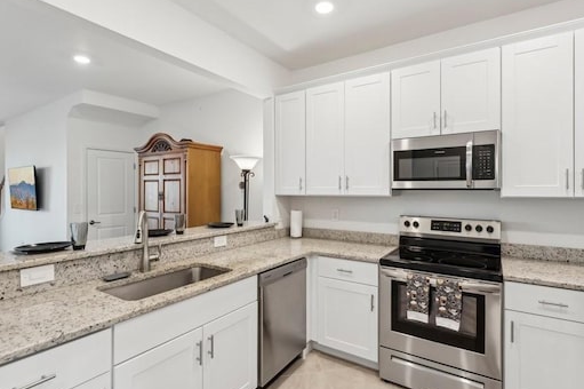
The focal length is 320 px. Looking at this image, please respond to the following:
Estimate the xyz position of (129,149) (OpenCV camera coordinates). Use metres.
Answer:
(-2.85, -0.80, 5.55)

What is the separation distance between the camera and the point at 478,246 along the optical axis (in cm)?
244

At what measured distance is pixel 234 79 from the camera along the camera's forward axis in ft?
8.92

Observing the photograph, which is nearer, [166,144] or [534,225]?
[534,225]

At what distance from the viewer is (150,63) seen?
11.1ft

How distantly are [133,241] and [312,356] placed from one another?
171cm

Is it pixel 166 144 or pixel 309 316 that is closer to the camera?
pixel 309 316

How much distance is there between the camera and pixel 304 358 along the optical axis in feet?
8.59

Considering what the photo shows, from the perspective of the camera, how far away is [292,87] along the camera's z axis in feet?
10.0

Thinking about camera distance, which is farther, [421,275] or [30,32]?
[30,32]

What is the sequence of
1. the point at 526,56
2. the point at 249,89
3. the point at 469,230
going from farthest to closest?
the point at 249,89
the point at 469,230
the point at 526,56

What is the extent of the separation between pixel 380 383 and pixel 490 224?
1.43 m

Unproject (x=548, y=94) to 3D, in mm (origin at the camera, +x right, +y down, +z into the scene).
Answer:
(1633, -639, 2003)

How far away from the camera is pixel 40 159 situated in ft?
16.8

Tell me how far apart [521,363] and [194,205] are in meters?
3.37

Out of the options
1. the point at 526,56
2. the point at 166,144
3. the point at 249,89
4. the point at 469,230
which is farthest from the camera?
the point at 166,144

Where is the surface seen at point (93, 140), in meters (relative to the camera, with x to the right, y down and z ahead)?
(-3.15, -0.86, 4.99)

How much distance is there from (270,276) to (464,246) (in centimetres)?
155

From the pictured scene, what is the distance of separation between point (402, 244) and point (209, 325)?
1.78 metres

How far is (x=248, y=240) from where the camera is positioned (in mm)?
2912

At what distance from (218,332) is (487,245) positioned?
203cm

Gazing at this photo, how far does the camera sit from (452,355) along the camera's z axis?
2.04 metres

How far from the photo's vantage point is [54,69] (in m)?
3.52
